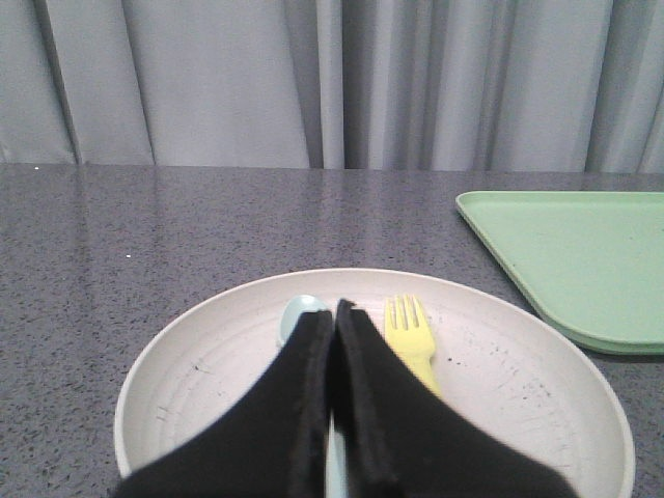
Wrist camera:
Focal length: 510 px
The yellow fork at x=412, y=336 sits 275 millimetres from the camera.
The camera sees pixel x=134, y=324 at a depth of 299 millimetres.
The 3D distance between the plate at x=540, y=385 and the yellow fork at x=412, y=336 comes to 66 millimetres.
